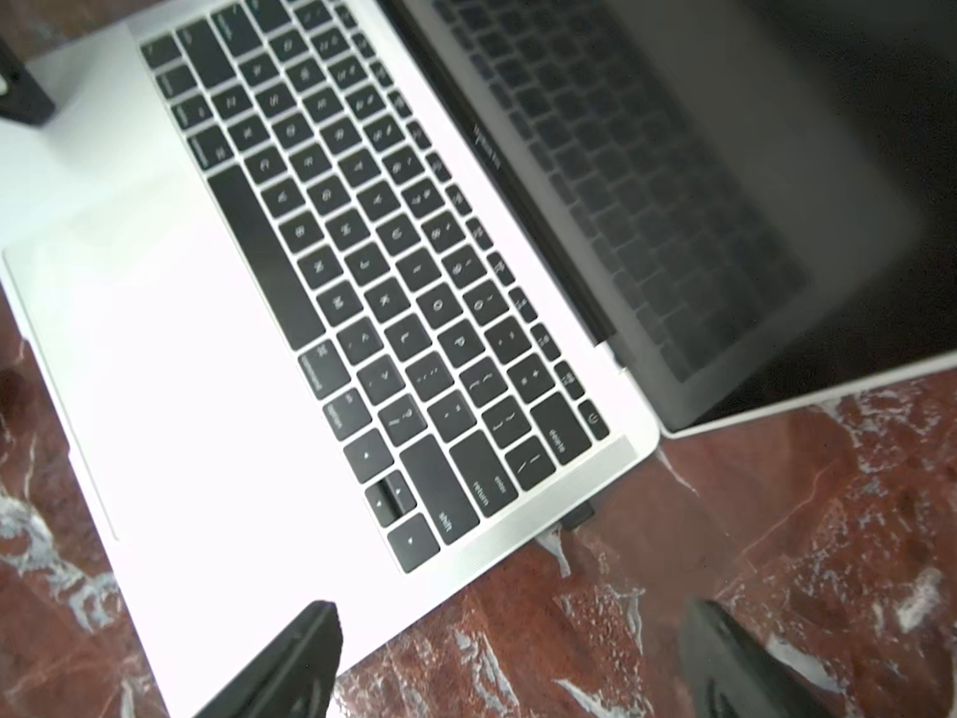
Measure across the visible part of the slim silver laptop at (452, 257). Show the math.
Actual span ≈ 28.6 cm
Endpoints: (58, 412), (831, 109)
Apparent span = √((831 - 58)² + (412 - 109)²) = 830 px
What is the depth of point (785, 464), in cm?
19.5
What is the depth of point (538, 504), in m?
0.178
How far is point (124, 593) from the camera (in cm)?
16.5
